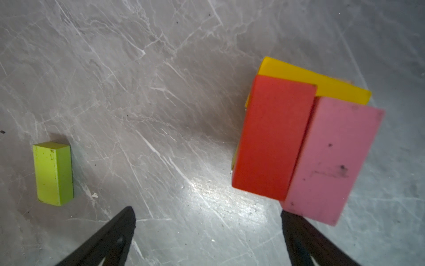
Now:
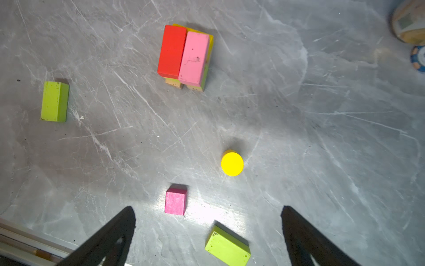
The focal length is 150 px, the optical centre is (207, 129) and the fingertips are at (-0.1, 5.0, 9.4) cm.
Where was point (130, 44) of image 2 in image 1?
[161, 82]
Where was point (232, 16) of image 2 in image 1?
[397, 18]
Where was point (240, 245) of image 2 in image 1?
out of view
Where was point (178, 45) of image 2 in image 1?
[291, 131]
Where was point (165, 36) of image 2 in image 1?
[255, 102]
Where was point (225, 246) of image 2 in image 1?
out of view
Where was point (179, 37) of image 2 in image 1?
[294, 111]
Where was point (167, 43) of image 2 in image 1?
[259, 123]
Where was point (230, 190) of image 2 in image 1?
out of view
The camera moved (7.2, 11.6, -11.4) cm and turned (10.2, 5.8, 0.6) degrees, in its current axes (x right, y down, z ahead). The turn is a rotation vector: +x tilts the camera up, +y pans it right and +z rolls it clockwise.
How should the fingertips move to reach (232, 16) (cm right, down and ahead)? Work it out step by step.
Match in image 1: (397, 18)
Lens distortion: small
With the camera's turn undone = (397, 18) rotated by (-10.2, -5.8, -0.6) degrees = (346, 62)
Disparity in x = 346 - 232 = 114 px
Pixels from centre = 346 - 207 = 139 px
Depth = (focal length * move right - pixels from centre * move ahead) / disparity = (150 * 7.2 - 139 * (-11.4)) / 114 = (1080 - (-1584.6)) / 114 = 2664.6 / 114 = 23.4 cm
Right of the camera: about 3.9 cm
Down from the camera: about -16.5 cm
From the fingertips = (right, down, depth) - fingertips = (3.9, -16.5, 23.4) - (-0.1, 5.0, 9.4) = (4.0, -21.5, 14.0) cm
Between the fingers? no
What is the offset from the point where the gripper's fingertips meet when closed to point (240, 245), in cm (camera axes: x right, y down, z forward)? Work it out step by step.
Match in image 1: out of view, so can't triangulate
Depth: about 21.9 cm
Right of the camera: about 4.9 cm
Down from the camera: about 16.0 cm
From the fingertips = (right, down, depth) - fingertips = (4.9, 16.0, 21.9) - (-0.1, 5.0, 9.4) = (5.0, 11.0, 12.5) cm
Between the fingers? no
